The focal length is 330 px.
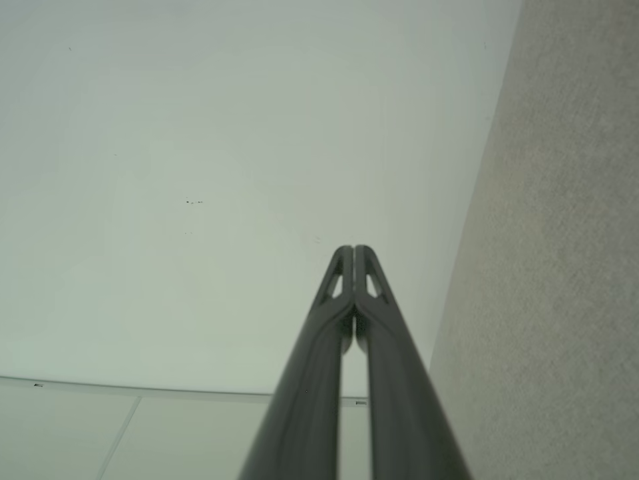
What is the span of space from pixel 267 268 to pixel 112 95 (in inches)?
16.85

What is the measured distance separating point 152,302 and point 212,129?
49.7cm

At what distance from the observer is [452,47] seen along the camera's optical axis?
460 mm

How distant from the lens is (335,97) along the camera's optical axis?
1.723 feet

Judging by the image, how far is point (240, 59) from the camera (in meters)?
0.512

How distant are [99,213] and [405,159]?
0.631 m

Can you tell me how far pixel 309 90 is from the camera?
1.722 feet

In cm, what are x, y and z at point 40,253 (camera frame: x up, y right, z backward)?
(-3.2, -64.9, -79.8)

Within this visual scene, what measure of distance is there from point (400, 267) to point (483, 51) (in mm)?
439

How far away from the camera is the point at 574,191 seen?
18.0 cm

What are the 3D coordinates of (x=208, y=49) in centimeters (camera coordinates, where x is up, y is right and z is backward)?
(29.4, -17.1, -51.0)

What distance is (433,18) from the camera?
0.442 meters

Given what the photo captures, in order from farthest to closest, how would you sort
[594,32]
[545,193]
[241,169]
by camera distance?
[241,169], [545,193], [594,32]

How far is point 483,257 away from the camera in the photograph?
322 millimetres

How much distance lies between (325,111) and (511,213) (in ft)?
1.228

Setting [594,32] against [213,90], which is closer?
[594,32]

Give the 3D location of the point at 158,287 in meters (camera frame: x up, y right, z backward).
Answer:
(-0.112, -0.387, -0.818)

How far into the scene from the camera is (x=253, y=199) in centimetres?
65.4

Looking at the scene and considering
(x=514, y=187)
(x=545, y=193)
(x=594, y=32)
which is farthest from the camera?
(x=514, y=187)

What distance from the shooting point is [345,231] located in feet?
2.222

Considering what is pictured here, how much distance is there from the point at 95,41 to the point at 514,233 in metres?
0.652

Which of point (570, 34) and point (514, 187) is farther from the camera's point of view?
point (514, 187)
